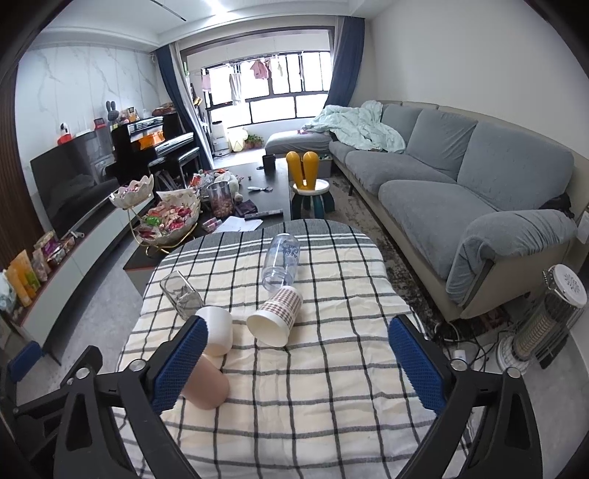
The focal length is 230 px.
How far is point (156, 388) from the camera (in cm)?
5.8
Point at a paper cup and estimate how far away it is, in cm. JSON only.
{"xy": [271, 323], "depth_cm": 32.9}
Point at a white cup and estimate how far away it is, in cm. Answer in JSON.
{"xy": [219, 321], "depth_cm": 34.0}
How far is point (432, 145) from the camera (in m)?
1.372
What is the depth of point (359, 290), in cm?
44.0
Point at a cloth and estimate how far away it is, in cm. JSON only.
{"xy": [359, 128], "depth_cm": 200.6}
